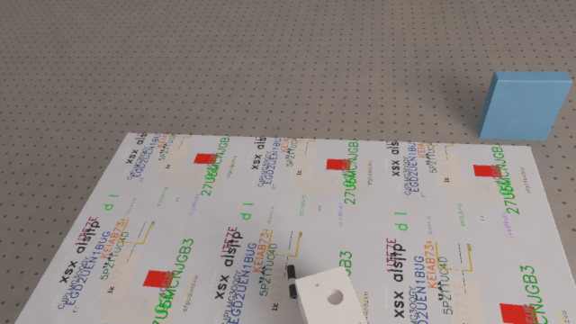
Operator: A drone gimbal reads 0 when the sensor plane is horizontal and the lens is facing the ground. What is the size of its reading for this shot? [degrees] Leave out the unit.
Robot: 44
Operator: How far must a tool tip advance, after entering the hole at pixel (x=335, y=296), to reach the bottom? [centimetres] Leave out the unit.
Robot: 1.0
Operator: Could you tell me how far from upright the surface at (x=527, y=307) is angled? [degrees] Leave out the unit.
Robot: 90
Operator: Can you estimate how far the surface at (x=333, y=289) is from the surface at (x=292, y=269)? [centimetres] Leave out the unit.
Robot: 10.2
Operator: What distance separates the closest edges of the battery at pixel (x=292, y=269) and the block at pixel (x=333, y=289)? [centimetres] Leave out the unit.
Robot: 1.2
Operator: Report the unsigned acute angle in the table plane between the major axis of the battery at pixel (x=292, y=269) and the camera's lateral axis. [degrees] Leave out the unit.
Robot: 84
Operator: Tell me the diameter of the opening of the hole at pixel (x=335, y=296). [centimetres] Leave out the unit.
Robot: 1.8
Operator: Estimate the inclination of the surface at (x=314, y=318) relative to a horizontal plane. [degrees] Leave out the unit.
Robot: 0
